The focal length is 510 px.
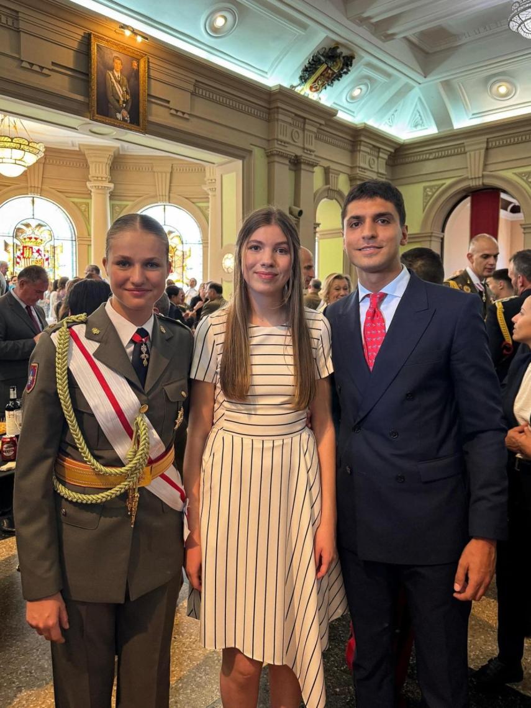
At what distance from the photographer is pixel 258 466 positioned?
4.75 ft

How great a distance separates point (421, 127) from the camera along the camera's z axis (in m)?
10.8

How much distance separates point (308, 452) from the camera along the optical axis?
150cm

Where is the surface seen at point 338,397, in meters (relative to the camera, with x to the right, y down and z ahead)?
(0.23, 0.14, 1.64)

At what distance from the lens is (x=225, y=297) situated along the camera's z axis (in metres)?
8.74

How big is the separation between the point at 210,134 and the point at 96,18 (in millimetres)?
2047

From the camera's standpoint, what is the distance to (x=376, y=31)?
818 centimetres

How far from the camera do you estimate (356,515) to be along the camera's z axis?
4.91ft

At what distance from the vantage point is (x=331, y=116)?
914 cm

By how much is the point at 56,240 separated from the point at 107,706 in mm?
13049

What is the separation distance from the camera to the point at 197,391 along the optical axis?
1538mm

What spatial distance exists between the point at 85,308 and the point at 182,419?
0.98m

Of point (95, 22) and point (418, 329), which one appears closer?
point (418, 329)

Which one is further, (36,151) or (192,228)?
(192,228)

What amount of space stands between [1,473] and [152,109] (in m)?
5.89

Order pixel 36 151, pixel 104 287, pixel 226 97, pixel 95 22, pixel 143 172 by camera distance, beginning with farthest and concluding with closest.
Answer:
pixel 143 172
pixel 36 151
pixel 226 97
pixel 95 22
pixel 104 287

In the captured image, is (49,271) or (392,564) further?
(49,271)

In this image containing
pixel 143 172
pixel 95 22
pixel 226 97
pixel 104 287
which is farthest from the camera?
pixel 143 172

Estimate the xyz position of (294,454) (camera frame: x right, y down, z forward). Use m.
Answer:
(0.08, 0.29, 1.48)

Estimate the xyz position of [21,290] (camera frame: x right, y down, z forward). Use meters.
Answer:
(-1.80, -0.46, 3.75)

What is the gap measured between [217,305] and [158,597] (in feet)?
12.5

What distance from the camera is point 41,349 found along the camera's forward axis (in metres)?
1.27

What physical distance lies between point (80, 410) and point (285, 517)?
65cm
